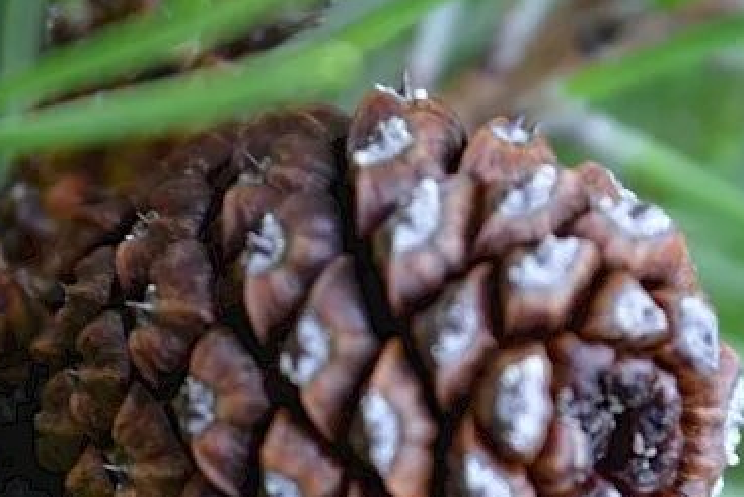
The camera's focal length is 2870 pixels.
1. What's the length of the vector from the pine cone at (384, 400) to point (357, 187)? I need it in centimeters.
1.1 centimeters
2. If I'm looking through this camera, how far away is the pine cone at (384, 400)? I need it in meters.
0.144 meters
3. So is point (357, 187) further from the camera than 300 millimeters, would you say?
no
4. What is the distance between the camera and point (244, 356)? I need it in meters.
0.147 meters
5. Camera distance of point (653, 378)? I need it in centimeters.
14.8 centimeters
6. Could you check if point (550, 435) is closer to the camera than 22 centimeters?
yes
